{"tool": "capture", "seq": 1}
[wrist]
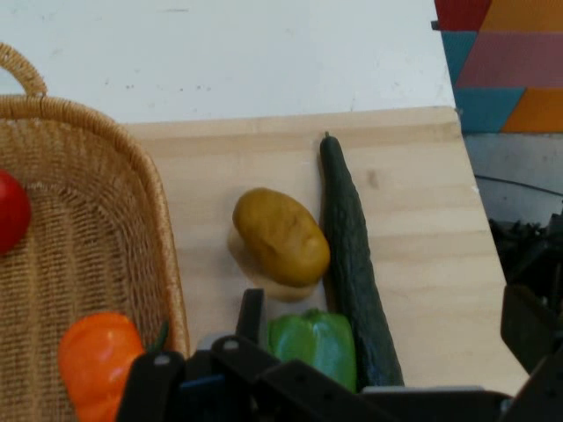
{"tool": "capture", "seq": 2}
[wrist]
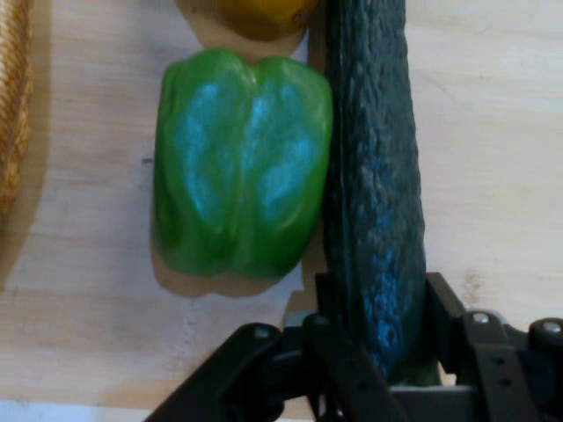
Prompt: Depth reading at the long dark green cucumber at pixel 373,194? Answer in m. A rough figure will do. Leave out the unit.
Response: 0.17

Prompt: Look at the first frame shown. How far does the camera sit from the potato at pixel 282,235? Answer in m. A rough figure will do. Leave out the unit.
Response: 0.39

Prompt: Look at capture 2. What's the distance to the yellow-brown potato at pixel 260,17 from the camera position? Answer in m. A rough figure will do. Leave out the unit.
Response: 0.22

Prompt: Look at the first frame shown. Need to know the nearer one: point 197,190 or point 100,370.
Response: point 100,370

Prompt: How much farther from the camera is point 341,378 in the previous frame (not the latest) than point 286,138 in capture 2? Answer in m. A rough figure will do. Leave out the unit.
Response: 0.17

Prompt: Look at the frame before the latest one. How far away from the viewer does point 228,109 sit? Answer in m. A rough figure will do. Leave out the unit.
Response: 0.55

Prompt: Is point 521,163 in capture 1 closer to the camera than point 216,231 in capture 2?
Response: no

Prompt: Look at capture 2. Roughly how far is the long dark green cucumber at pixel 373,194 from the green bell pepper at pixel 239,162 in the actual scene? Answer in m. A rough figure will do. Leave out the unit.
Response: 0.05

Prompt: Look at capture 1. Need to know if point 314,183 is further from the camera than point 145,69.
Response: no

